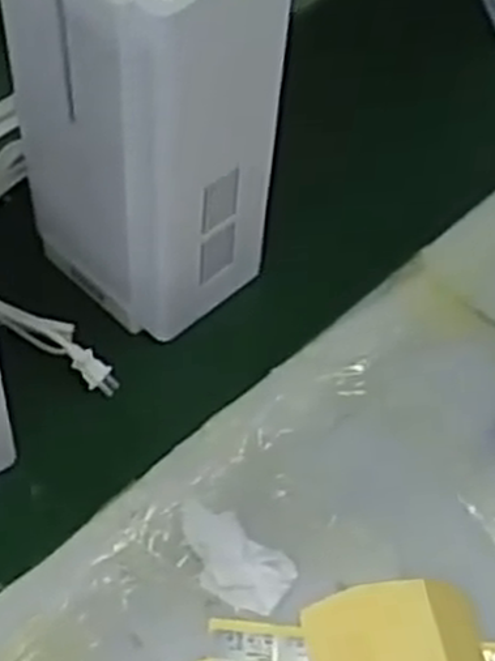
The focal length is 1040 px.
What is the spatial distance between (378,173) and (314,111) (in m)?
0.101

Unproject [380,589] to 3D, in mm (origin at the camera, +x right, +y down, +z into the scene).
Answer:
(105, 203, 802)

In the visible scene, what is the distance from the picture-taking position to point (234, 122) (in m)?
0.833

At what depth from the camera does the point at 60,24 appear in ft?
2.510

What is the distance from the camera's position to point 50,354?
3.039 ft

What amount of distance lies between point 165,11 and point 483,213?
521 millimetres

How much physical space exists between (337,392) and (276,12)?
1.056ft

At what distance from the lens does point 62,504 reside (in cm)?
85.0

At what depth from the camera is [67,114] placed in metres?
0.822

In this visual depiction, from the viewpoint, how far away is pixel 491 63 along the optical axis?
1.214 metres

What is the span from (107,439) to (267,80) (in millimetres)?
320

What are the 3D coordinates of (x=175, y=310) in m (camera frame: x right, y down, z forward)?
(-0.065, -0.017, 0.945)

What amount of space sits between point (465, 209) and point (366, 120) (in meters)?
0.152

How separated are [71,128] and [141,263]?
0.416 feet

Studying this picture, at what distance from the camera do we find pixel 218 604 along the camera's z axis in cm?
80.0

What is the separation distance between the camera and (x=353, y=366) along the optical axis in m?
0.929

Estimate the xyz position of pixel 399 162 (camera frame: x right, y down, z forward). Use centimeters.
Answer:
(14.3, -15.7, 103.7)

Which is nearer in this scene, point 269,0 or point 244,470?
point 269,0

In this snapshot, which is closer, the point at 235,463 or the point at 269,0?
the point at 269,0

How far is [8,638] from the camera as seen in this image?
0.771m
